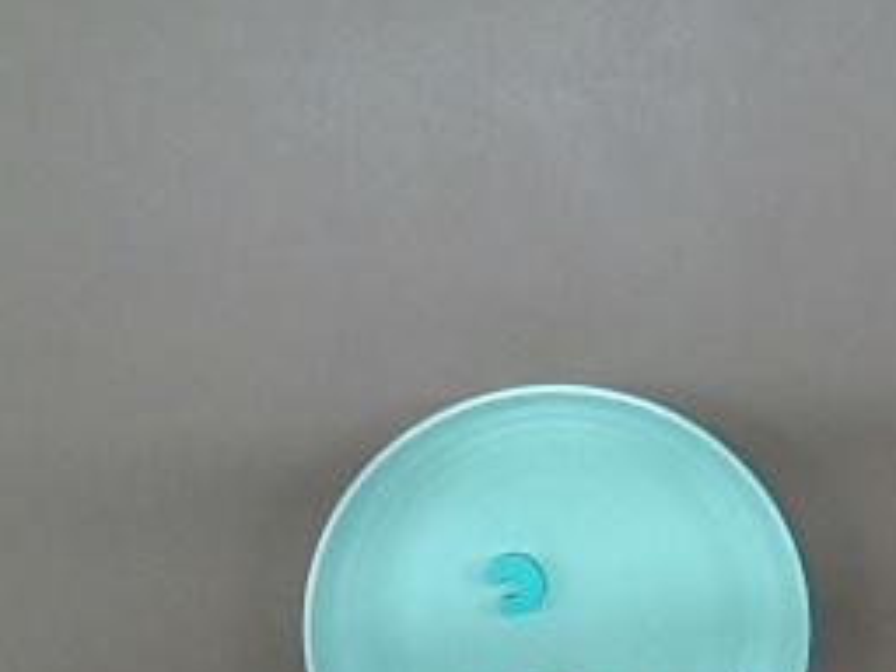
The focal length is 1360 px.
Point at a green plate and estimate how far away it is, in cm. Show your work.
Pixel: (589, 491)
Edges: (306, 628), (806, 628)
Apparent size = 806 - 306 = 500 px
Physical size ≈ 19.5 cm
Depth = focal length · physical size / apparent size = 1360 · 19.5 / 500 = 53.0 cm
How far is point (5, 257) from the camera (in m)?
0.525
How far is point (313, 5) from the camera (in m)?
0.511
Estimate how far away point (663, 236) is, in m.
0.527
